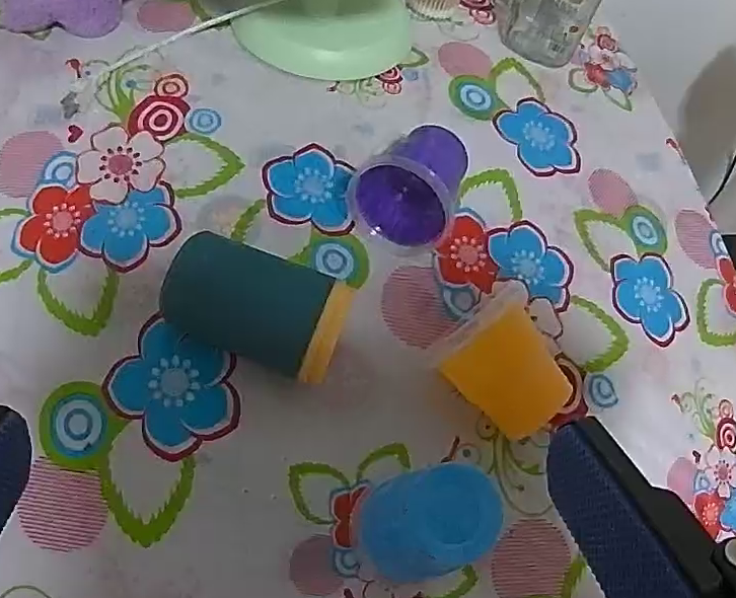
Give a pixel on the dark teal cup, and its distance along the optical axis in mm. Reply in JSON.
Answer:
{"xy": [254, 304], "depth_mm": 355}

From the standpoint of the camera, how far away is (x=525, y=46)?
1.902ft

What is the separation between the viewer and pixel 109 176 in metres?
0.433

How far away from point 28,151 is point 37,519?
283 millimetres

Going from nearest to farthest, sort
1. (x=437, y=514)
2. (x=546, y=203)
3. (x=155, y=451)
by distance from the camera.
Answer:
(x=437, y=514)
(x=155, y=451)
(x=546, y=203)

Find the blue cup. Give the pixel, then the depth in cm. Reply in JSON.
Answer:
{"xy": [429, 517], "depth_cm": 29.3}

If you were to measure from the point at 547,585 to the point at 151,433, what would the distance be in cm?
27.0

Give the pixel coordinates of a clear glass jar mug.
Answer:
(559,0)

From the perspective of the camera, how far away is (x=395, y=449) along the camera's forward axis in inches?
15.25

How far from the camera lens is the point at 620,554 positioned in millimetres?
88

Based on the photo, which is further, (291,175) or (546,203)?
(546,203)

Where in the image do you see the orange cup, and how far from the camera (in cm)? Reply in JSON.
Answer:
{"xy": [503, 363], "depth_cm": 36.6}

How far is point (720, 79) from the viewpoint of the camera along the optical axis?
2.848 feet

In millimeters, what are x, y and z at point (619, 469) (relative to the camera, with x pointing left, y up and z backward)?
(-43, -29, -97)

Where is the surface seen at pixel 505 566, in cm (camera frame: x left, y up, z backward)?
(-9.1, -17.0, -36.5)

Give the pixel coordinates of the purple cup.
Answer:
(409, 188)

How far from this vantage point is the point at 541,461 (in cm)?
40.2

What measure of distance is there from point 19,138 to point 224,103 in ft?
0.570

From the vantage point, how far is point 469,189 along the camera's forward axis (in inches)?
19.49

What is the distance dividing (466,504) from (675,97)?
0.862m

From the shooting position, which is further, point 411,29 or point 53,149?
point 411,29

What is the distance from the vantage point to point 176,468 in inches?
13.90
